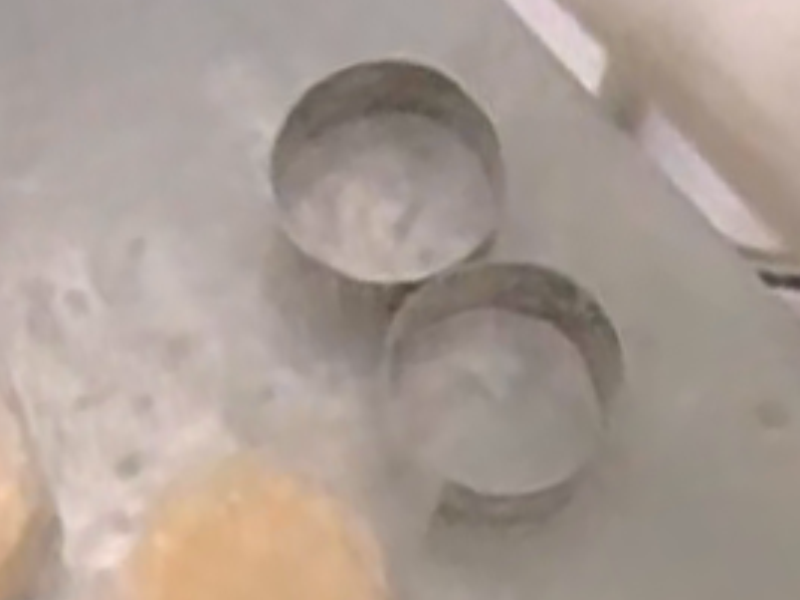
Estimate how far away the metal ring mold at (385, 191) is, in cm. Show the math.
Edge pixels: (268, 176), (506, 176)
True size ≈ 8.7 cm
Size in pixels = 506 - 268 = 238 px
Focal length ≈ 1990 px
Distance = focal length × true size / size in pixels = 1990 × 8.7 / 238 = 72.7 cm
